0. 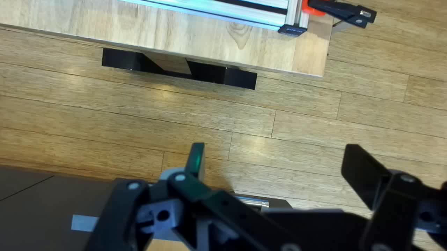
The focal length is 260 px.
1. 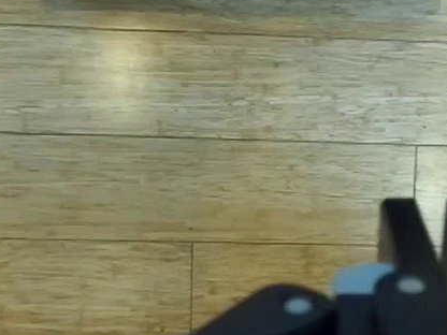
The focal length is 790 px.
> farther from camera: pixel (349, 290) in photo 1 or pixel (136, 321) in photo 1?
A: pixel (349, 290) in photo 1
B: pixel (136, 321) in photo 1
B
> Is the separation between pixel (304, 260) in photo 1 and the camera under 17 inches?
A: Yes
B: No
B
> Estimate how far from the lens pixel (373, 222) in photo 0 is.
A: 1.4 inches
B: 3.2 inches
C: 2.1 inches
B
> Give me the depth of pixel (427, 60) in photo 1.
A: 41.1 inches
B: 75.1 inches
A
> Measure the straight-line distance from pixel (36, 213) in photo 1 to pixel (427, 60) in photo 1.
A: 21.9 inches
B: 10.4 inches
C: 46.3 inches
A
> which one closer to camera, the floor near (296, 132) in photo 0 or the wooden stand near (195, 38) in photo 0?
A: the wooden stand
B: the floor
A
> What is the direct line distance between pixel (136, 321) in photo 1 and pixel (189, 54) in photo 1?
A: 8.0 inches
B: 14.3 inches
B
